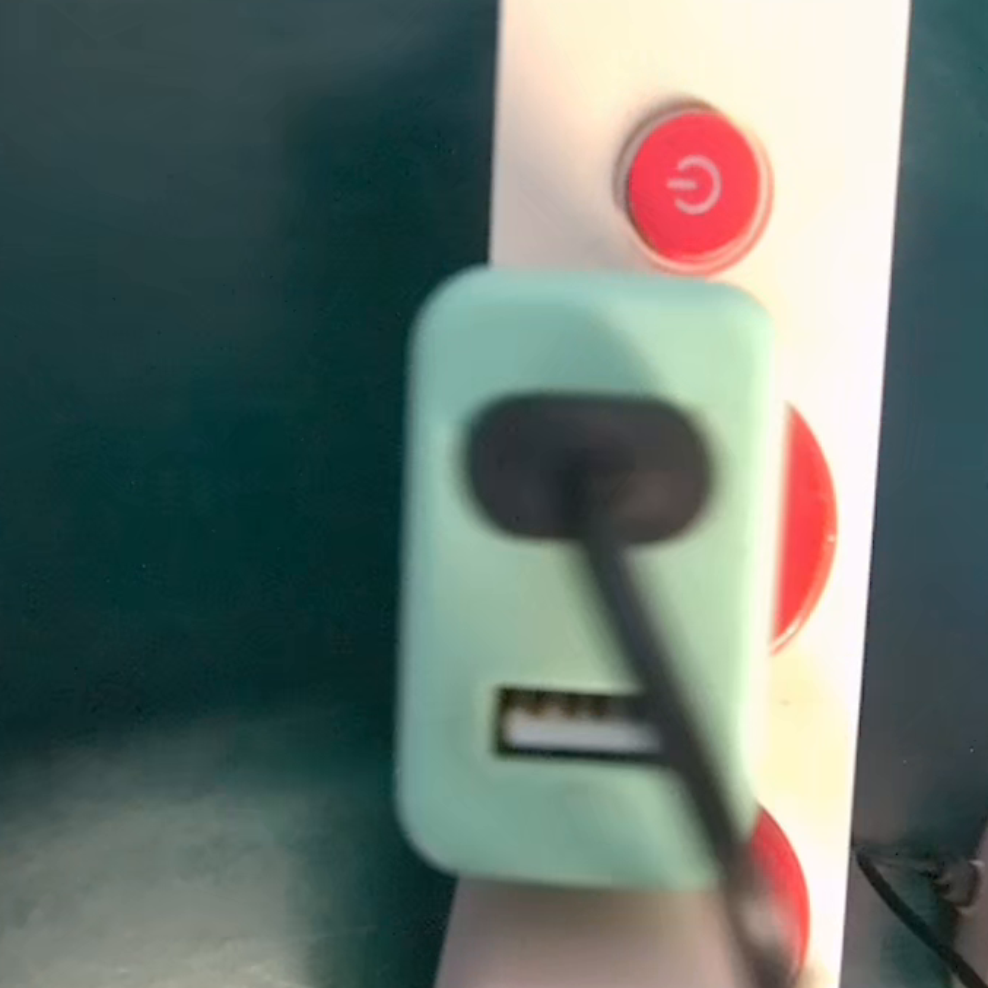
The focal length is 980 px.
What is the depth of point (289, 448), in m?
0.128
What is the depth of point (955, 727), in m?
0.238
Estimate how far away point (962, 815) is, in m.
0.243
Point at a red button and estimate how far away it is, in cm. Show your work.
Pixel: (693, 171)
Opposite edges: (647, 125), (744, 253)
Size in the image = √((744 - 647)² + (253 - 125)²) = 161 px
Real size ≈ 1.5 cm
Depth = focal length × real size / size in the image = 980 × 1.5 / 161 = 9.1 cm
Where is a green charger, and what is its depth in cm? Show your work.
Pixel: (616, 365)
Opposite edges: (404, 571), (772, 588)
Size in the image = √((772 - 404)² + (588 - 571)²) = 368 px
Real size ≈ 2.6 cm
Depth = focal length × real size / size in the image = 980 × 2.6 / 368 = 6.9 cm
